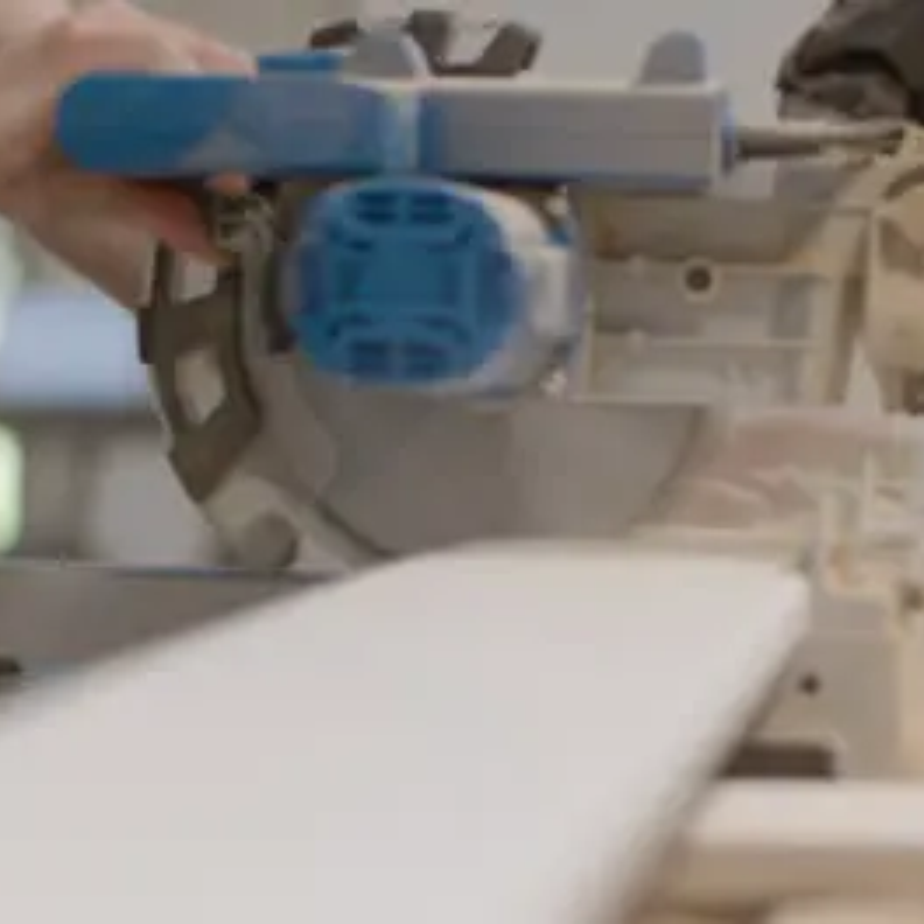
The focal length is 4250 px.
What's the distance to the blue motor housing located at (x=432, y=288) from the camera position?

Around 1.86 m

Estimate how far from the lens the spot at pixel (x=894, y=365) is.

Around 1.95 m

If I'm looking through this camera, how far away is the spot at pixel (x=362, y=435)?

Around 1.94 m

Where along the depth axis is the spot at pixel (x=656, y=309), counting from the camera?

Around 1.94 m

